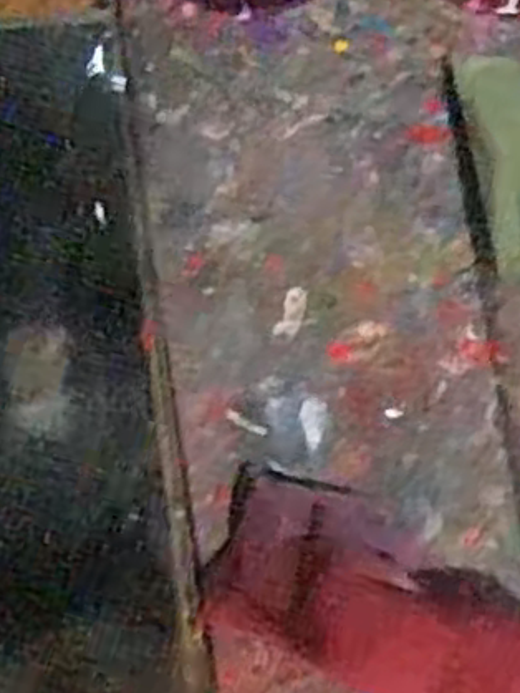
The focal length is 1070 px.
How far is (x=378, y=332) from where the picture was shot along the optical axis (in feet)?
1.418

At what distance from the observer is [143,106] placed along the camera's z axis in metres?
0.470

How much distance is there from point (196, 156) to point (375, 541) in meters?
0.179

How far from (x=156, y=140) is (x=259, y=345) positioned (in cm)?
10.7

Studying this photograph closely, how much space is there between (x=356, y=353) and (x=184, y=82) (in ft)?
0.488

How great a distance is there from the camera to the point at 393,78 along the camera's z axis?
480 mm

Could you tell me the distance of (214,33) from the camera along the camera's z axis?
0.485 metres

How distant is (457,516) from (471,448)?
0.027 metres

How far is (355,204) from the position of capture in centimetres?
45.4

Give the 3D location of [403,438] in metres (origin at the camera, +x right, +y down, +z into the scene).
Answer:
(0.055, 0.035, 0.416)

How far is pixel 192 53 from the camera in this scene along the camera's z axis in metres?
0.480

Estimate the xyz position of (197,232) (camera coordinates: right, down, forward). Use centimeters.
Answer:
(-2.6, -4.8, 44.7)

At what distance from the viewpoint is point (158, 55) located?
0.479 metres

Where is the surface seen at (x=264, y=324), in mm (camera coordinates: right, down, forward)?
(2, -9, 433)

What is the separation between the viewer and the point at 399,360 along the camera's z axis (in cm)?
42.9

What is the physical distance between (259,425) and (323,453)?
2.7 cm

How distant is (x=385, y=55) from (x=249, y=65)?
0.064m

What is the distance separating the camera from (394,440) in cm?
41.6
